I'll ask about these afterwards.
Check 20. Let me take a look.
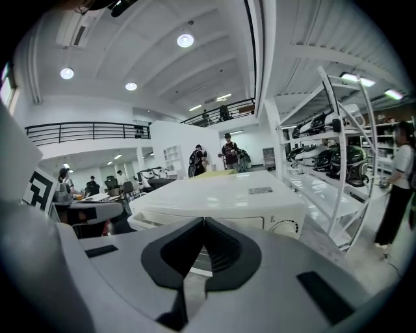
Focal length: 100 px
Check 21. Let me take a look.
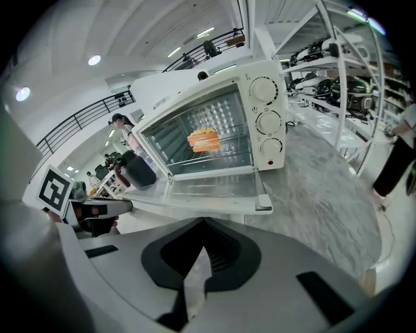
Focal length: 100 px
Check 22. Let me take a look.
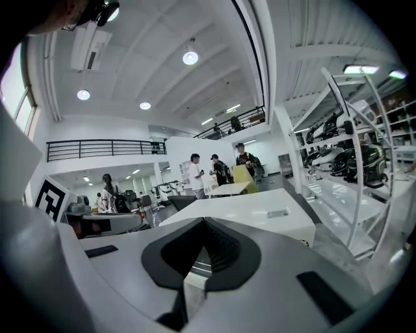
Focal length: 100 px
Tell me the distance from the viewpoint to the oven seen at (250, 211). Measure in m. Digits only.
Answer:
0.25
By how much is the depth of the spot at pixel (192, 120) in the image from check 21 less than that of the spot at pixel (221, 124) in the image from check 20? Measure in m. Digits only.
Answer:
4.62
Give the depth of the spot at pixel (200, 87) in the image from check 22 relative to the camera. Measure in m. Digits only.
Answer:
4.32
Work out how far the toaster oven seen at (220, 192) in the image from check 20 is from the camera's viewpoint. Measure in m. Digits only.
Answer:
0.22
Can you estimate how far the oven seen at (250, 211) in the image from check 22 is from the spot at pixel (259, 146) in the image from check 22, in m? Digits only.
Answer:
5.66
